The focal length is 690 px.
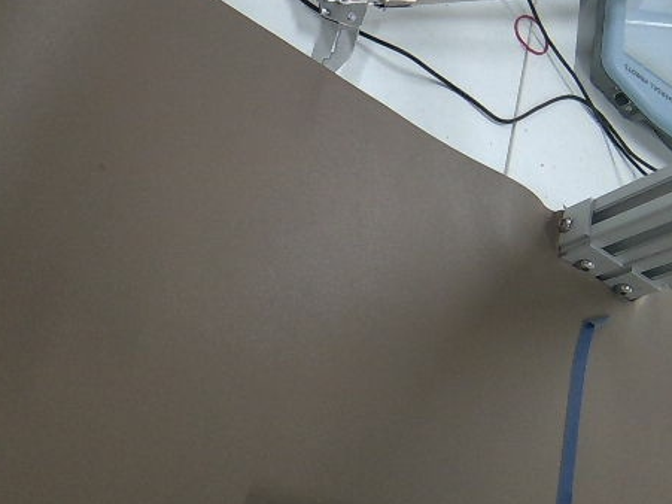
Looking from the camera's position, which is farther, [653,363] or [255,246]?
[653,363]

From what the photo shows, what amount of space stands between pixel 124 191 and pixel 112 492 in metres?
0.121

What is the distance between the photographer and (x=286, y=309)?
0.311m

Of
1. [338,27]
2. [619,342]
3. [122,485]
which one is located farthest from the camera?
[338,27]

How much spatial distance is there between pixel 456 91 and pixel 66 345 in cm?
42.1

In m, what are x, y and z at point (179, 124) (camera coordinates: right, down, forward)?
(-0.071, -0.058, 0.312)

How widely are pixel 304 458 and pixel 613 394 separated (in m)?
0.206

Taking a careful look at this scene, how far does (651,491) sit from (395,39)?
0.374 meters

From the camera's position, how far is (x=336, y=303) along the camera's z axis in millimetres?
326

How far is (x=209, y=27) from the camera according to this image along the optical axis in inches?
13.34

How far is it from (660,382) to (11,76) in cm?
39.3

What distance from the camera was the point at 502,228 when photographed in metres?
0.399

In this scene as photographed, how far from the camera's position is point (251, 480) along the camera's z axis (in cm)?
27.6

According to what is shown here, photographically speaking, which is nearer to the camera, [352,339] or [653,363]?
[352,339]

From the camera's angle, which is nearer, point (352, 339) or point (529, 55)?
point (352, 339)

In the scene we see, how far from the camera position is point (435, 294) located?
359mm

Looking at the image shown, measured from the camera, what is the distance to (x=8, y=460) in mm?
232

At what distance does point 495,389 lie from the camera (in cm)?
36.0

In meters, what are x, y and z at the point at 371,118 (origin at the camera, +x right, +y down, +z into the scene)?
(0.019, -0.071, 0.376)

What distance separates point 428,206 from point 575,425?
14.3cm

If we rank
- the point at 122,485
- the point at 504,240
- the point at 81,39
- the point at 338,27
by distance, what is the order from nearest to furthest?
the point at 122,485, the point at 81,39, the point at 504,240, the point at 338,27

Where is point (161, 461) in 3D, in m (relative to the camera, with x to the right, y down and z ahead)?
(-0.067, 0.080, 0.260)

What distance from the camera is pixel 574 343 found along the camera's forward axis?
1.316 ft
